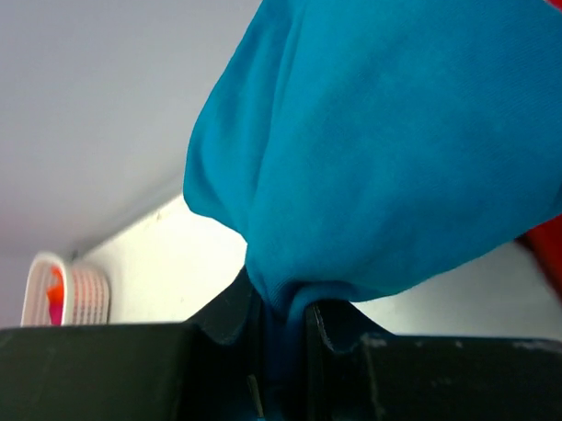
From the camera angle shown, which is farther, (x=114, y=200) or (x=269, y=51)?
(x=114, y=200)

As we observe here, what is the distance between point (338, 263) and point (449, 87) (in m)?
0.06

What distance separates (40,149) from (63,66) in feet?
0.50

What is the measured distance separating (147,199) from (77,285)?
204mm

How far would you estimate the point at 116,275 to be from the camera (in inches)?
26.66

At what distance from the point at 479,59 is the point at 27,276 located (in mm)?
991

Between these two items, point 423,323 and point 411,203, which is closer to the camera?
point 411,203

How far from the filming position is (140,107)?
0.38 meters

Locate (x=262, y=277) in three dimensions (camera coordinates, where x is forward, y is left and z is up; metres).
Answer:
(0.101, 0.005, -0.019)

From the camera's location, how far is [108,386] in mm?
30

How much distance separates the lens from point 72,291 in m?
0.61

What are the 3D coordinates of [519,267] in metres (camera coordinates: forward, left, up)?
(0.250, -0.169, -0.041)

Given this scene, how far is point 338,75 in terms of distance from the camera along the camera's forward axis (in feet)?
0.36

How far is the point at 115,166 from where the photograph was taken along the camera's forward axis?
1.590 ft

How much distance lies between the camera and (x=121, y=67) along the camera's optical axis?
1.052ft

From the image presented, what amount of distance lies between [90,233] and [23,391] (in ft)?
2.55

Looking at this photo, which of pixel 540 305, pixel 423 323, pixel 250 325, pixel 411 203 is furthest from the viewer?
pixel 423 323

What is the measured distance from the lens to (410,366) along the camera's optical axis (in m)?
0.03

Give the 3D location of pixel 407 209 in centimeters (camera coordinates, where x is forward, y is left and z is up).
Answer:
(10.0, -3.5, 0.0)

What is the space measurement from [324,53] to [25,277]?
0.95 m

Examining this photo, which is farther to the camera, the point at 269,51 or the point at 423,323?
the point at 423,323

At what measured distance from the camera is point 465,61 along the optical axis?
0.09 m

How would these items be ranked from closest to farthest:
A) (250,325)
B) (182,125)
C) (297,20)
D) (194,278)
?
1. (250,325)
2. (297,20)
3. (182,125)
4. (194,278)
